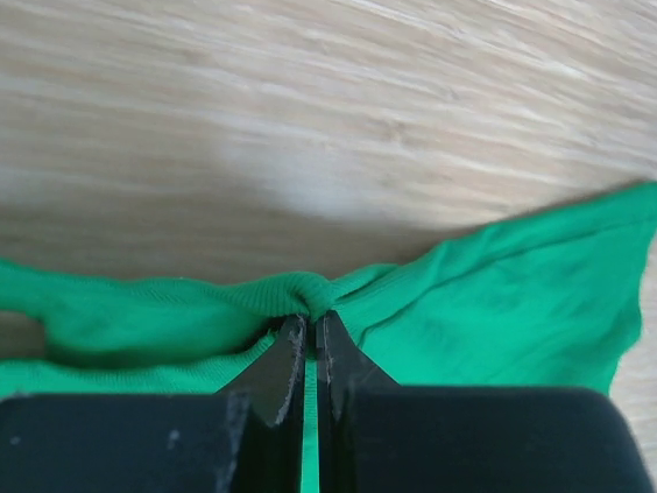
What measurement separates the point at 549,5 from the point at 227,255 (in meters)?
0.220

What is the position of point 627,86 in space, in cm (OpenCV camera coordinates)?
(19.0, -10.2, 29.2)

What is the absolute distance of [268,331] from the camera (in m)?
0.219

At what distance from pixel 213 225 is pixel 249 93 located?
0.202 feet

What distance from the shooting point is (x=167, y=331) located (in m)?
0.203

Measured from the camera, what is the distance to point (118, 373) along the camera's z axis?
0.661 feet

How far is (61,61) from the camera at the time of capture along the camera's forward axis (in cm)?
17.2

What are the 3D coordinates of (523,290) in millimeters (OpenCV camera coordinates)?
(127, 29, 296)

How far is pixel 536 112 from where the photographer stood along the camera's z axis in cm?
26.9

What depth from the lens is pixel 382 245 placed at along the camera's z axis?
0.253 m

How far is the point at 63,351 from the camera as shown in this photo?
19.4cm

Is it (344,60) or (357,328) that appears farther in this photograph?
(357,328)

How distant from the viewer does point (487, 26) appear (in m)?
0.240

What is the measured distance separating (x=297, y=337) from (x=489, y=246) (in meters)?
0.198

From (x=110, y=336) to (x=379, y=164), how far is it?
0.152m

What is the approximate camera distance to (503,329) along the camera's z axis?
30.0cm

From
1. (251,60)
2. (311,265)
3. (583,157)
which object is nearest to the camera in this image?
(251,60)

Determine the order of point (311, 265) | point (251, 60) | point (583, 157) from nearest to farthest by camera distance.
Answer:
point (251, 60) → point (311, 265) → point (583, 157)

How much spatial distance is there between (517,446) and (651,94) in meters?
0.357

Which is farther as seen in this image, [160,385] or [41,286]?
[160,385]

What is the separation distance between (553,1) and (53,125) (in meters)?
0.258

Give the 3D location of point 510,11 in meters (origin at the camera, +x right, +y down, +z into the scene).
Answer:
(0.096, -0.124, 0.243)

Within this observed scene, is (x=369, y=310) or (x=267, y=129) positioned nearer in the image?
(x=267, y=129)
